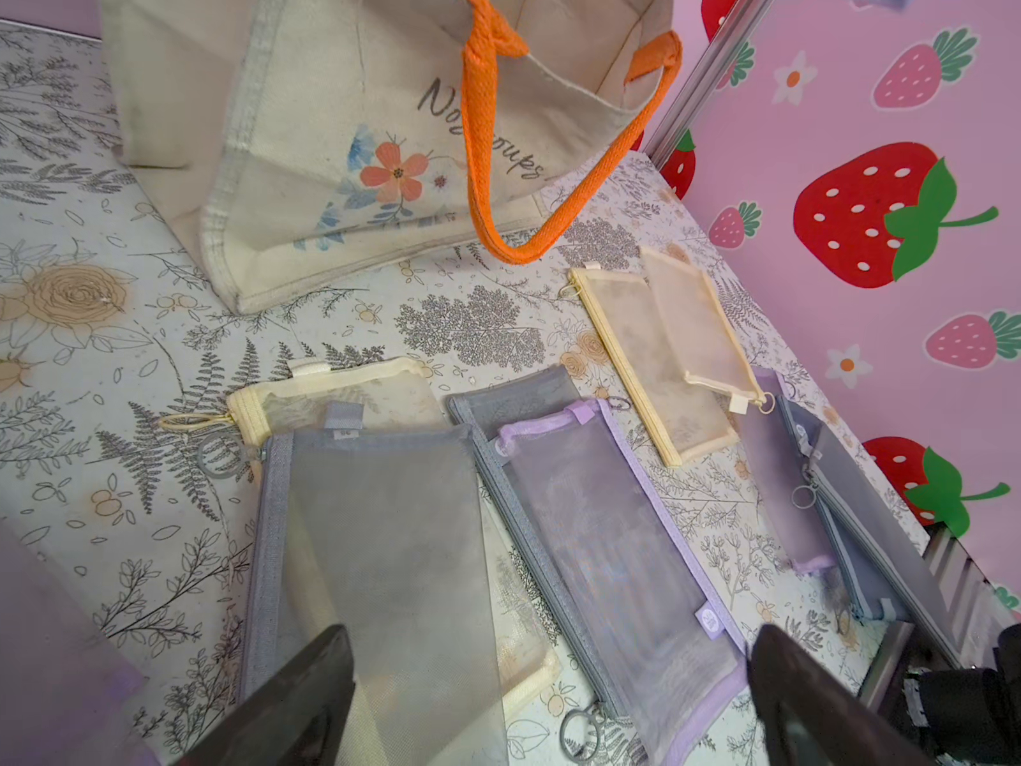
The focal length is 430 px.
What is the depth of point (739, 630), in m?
0.343
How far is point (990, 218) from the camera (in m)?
0.500
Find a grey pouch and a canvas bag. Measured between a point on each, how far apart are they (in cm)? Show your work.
Grey pouch: pixel (886, 572), depth ≈ 41.6 cm
Canvas bag: pixel (328, 145), depth ≈ 23.5 cm
Offset across the image ≈ 53.1 cm
Depth offset = 41.6 - 23.5 = 18.1 cm
Distance = sqrt(offset across the image^2 + depth offset^2) = sqrt(53.1^2 + 18.1^2) = 56.1 cm
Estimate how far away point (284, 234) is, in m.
0.276
